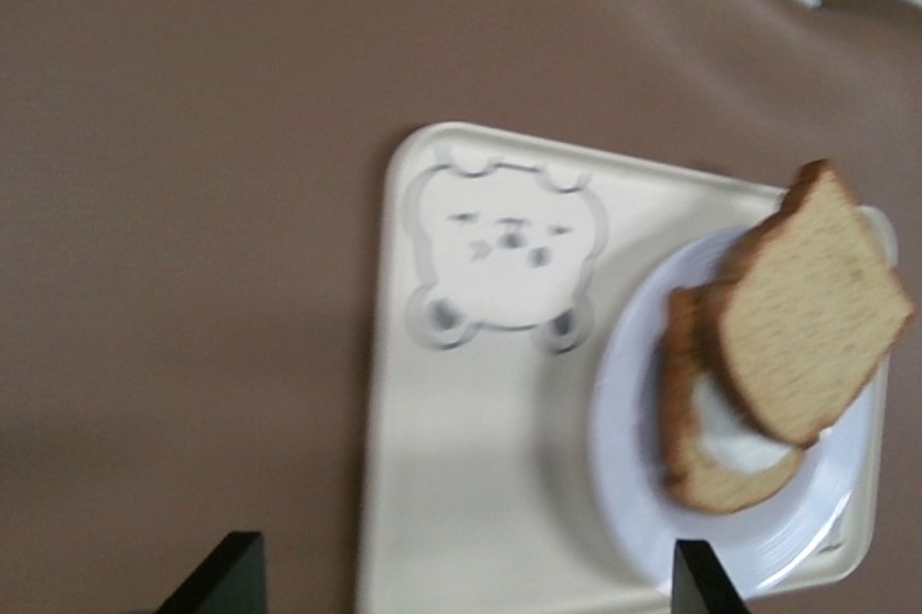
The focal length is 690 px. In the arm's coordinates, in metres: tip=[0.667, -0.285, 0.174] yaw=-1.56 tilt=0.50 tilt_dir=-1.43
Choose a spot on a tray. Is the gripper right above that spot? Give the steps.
Tray: pixel (473, 466)
Spot straight below the gripper: (309, 445)
Error right in the image ~ 0.083 m
Error up in the image ~ -0.021 m
Image right, in the arm's axes = (cos(yaw), sin(yaw)) = (cos(-1.56), sin(-1.56)) = (0.011, -1.000)
Image up, in the arm's axes = (-sin(yaw), cos(yaw)) = (1.000, 0.011)
Move = error right * image right + error up * image up = 0.083 * (0.011, -1.000) + (-0.021) * (1.000, 0.011) = (-0.020, -0.083) m
Target = tip + move = (0.667, -0.285) + (-0.020, -0.083) = (0.647, -0.368) m
Distance to move = sqrt((-0.020)**2 + (-0.083)**2) = 0.085 m
Lined up (within 0.02 m)? 0.085 >= 0.02, so no
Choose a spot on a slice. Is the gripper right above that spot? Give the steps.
Slice: pixel (814, 325)
Spot straight below the gripper: (309, 445)
Error right in the image ~ 0.261 m
Error up in the image ~ 0.047 m
Image right, in the arm's axes = (cos(yaw), sin(yaw)) = (cos(-1.56), sin(-1.56)) = (0.011, -1.000)
Image up, in the arm's axes = (-sin(yaw), cos(yaw)) = (1.000, 0.011)
Move = error right * image right + error up * image up = 0.261 * (0.011, -1.000) + 0.047 * (1.000, 0.011) = (0.050, -0.260) m
Target = tip + move = (0.667, -0.285) + (0.050, -0.260) = (0.717, -0.545) m
Distance to move = sqrt(0.050**2 + (-0.260)**2) = 0.265 m
Lined up (within 0.02 m)? 0.265 >= 0.02, so no
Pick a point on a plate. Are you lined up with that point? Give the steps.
Plate: pixel (625, 448)
Spot straight below the gripper: (309, 445)
Error right in the image ~ 0.176 m
Error up in the image ~ -0.022 m
Image right, in the arm's axes = (cos(yaw), sin(yaw)) = (cos(-1.56), sin(-1.56)) = (0.011, -1.000)
Image up, in the arm's axes = (-sin(yaw), cos(yaw)) = (1.000, 0.011)
Move = error right * image right + error up * image up = 0.176 * (0.011, -1.000) + (-0.022) * (1.000, 0.011) = (-0.020, -0.176) m
Target = tip + move = (0.667, -0.285) + (-0.020, -0.176) = (0.647, -0.461) m
Distance to move = sqrt((-0.020)**2 + (-0.176)**2) = 0.177 m
Lined up (within 0.02 m)? 0.177 >= 0.02, so no
